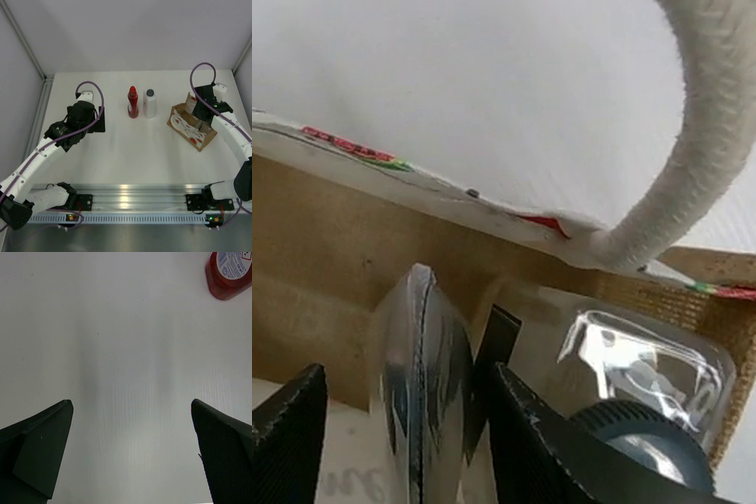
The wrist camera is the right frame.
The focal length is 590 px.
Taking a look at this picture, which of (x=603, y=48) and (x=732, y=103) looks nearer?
(x=732, y=103)

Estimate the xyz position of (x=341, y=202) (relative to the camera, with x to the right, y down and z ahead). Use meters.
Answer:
(-0.081, -0.025, 0.285)

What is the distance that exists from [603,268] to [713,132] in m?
0.070

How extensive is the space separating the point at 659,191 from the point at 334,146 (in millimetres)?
80

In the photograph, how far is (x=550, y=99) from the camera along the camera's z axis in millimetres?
305

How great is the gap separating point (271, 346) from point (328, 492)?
103 millimetres

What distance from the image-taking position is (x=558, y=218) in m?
0.154

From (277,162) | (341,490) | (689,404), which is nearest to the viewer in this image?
(689,404)

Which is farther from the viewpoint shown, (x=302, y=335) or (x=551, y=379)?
(x=302, y=335)

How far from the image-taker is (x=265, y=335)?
282 millimetres

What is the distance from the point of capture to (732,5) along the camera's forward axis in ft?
0.228

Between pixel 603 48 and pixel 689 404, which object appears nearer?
pixel 689 404

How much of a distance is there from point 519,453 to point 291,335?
209mm

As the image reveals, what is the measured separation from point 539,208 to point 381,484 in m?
0.156

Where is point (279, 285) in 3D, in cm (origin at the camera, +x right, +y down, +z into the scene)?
(-11.3, 1.6, 28.2)

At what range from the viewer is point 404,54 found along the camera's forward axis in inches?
11.58

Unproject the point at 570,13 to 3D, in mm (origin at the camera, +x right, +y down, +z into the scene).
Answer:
(32, -118, 306)

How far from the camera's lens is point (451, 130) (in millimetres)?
298

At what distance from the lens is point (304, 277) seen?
0.933ft

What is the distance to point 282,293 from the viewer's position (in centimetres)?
28.3

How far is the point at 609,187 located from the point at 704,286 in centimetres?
15.0

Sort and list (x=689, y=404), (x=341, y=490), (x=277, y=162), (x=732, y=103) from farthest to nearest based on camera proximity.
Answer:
(x=277, y=162)
(x=341, y=490)
(x=689, y=404)
(x=732, y=103)

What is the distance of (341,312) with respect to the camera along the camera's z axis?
287 millimetres
